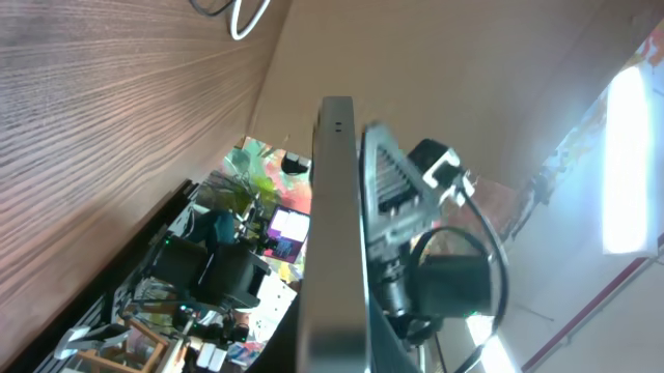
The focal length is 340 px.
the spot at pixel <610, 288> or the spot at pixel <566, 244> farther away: The spot at pixel <566, 244>.
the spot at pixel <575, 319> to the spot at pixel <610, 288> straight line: 0.33m.
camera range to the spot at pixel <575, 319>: 2.26m.
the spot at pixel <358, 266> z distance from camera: 0.07m.
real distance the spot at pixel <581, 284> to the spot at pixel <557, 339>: 0.43m.
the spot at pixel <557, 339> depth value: 2.35m.
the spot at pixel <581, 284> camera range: 2.27m.
